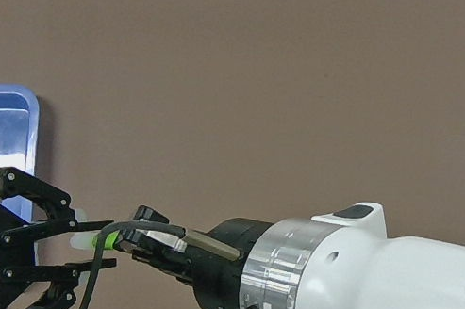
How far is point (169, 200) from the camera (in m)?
0.883
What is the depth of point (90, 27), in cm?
91.2
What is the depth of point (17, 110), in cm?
87.7
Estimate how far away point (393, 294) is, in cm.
33.1
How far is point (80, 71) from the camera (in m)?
0.898
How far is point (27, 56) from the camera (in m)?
0.898
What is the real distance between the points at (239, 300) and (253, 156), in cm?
49.2
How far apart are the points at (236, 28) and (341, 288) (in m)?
0.650
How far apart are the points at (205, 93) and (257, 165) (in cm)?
12.6
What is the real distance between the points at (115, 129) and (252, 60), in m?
0.213
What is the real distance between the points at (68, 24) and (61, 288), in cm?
51.9
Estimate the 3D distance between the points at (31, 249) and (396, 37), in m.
0.599
